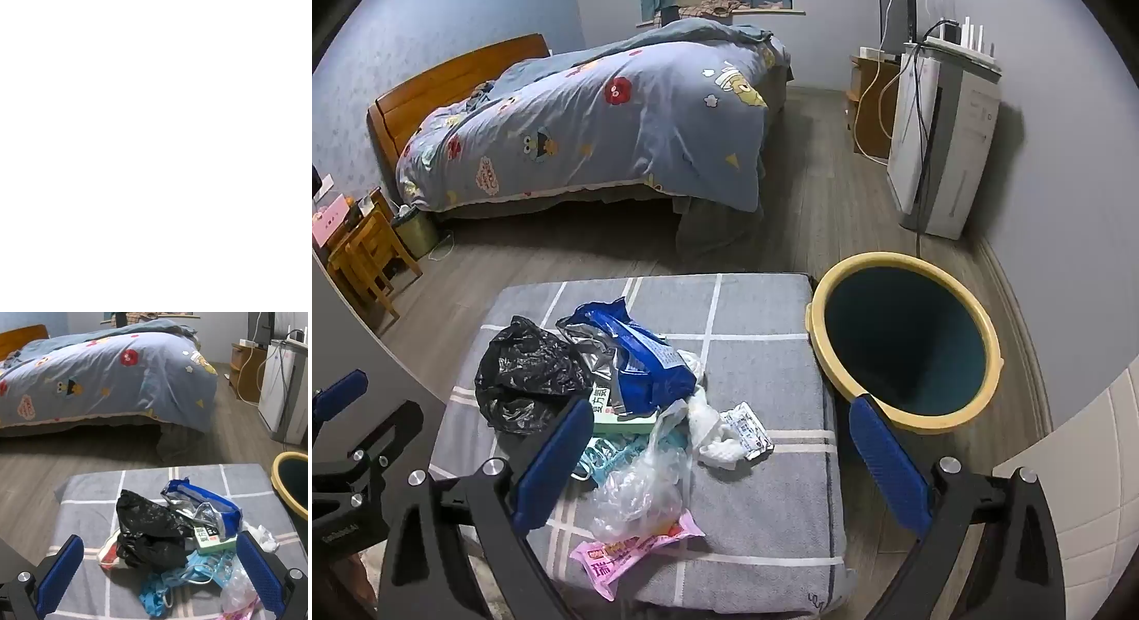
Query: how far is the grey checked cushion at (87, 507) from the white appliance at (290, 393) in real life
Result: 1.090 m.
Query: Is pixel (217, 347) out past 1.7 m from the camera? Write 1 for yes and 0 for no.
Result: 1
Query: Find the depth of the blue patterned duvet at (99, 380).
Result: 0.734 m.
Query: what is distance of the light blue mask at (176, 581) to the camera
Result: 0.230 m.
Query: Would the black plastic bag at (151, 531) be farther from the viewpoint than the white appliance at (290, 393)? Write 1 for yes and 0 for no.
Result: 0
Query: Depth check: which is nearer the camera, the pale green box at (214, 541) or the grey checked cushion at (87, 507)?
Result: The pale green box.
